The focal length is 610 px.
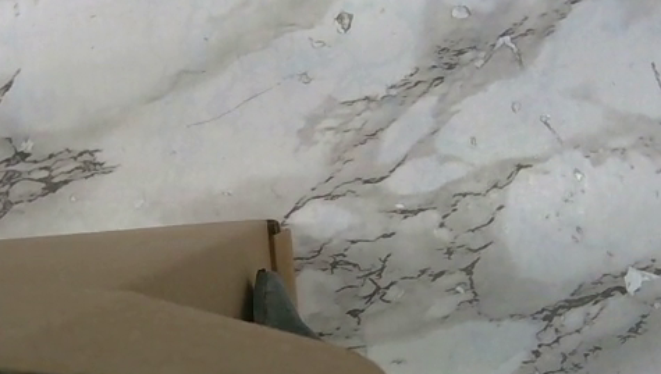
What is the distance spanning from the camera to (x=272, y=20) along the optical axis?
0.749ft

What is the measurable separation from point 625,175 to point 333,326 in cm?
11.1

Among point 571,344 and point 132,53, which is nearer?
point 571,344

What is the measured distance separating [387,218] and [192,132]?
79mm

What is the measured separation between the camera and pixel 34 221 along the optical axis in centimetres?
22.4

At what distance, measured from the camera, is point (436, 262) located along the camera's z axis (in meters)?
0.214

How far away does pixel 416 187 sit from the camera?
0.714 feet

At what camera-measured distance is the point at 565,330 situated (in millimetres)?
209

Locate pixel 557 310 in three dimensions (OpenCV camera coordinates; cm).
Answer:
(7.5, 4.2, 21.0)

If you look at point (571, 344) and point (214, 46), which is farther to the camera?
point (214, 46)

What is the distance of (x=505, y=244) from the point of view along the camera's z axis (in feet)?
0.700

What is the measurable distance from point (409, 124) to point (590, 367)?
10.1 centimetres

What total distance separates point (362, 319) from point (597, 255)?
81 millimetres

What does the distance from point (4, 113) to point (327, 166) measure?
0.131 meters

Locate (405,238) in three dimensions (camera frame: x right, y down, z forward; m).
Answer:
(0.026, 0.018, 0.216)

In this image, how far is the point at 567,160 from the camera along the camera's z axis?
0.216m

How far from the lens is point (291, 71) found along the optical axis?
0.740 ft

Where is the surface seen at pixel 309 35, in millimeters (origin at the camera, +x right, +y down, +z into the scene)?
(-8, -56, 227)

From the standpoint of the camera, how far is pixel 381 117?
0.726 ft

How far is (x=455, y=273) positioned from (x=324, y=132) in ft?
0.222

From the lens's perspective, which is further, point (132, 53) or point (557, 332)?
point (132, 53)
